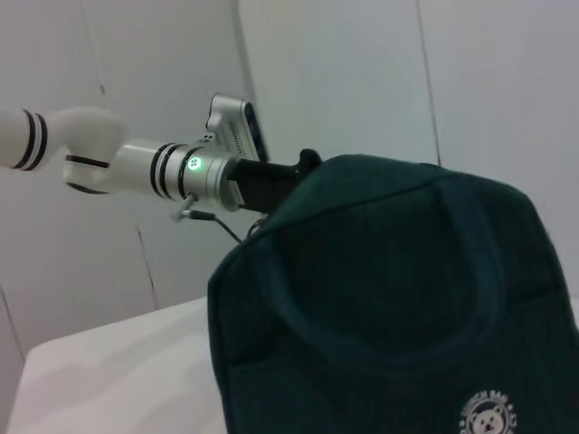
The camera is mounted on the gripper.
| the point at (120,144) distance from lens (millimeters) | 567 |
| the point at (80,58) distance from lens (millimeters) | 1300 |
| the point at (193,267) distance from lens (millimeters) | 1450 |
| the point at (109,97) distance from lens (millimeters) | 1327 |
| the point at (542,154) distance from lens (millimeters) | 555 |
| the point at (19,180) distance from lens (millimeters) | 1324 |
